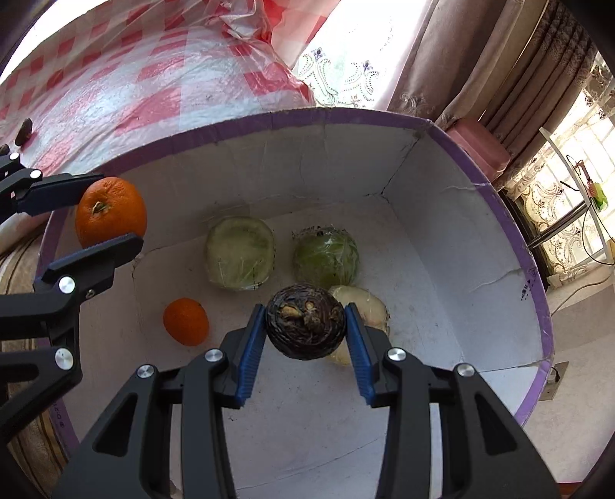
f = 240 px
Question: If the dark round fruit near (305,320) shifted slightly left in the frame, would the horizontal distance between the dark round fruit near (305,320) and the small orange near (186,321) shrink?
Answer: yes

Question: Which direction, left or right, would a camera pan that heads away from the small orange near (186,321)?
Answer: right

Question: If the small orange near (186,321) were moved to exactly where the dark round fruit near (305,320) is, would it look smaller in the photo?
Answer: no

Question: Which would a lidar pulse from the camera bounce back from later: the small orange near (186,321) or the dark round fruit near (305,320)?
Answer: the small orange

